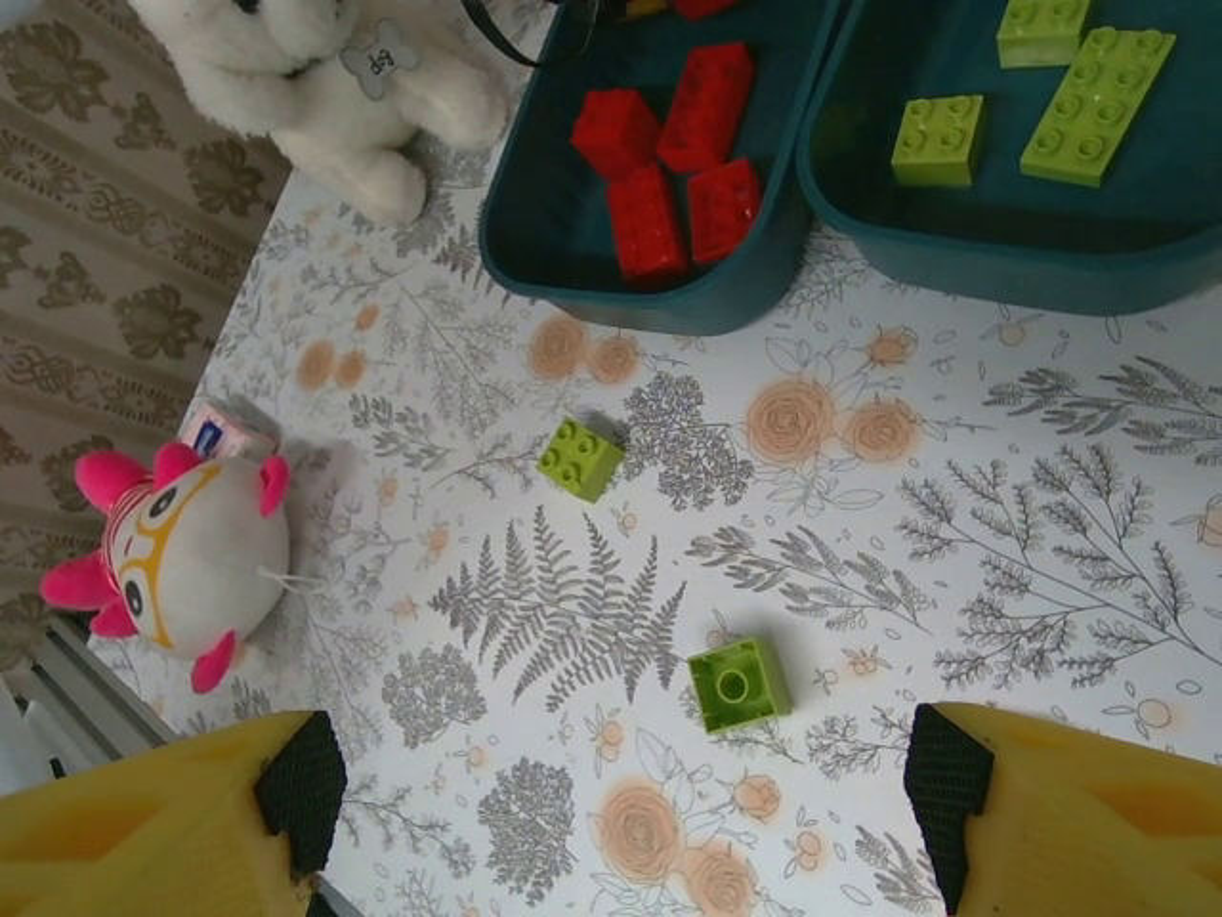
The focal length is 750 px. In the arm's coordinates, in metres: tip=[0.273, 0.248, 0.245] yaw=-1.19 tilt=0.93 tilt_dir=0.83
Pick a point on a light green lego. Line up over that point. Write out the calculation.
Light green lego: at (1093, 109)
Where the gripper would land: (931, 738)
Offset right in the image ≈ 0.103 m
Offset up in the image ≈ 0.237 m
Image right, in the arm's axes = (cos(yaw), sin(yaw)) = (cos(-1.19), sin(-1.19)) = (0.372, -0.928)
Image up, in the arm's axes = (-sin(yaw), cos(yaw)) = (0.928, 0.372)
Move = offset right * image right + offset up * image up = 0.103 * (0.372, -0.928) + 0.237 * (0.928, 0.372) = (0.258, -0.007) m
New position = tip + move = (0.273, 0.248) + (0.258, -0.007) = (0.531, 0.241) m
Length of the move = sqrt(0.258^2 + (-0.007)^2) = 0.258 m
Lined up before moving (within 0.02 m)? 0.258 >= 0.02, so no
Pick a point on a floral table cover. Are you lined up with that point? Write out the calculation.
Floral table cover: at (951, 497)
Where the gripper would land: (931, 738)
Offset right in the image ≈ 0.022 m
Offset up in the image ≈ 0.090 m
Image right, in the arm's axes = (cos(yaw), sin(yaw)) = (cos(-1.19), sin(-1.19)) = (0.372, -0.928)
Image up, in the arm's axes = (-sin(yaw), cos(yaw)) = (0.928, 0.372)
Move = offset right * image right + offset up * image up = 0.022 * (0.372, -0.928) + 0.090 * (0.928, 0.372) = (0.092, 0.013) m
New position = tip + move = (0.273, 0.248) + (0.092, 0.013) = (0.365, 0.261) m
Length of the move = sqrt(0.092^2 + 0.013^2) = 0.093 m
Lined up (within 0.02 m)? 0.093 >= 0.02, so no
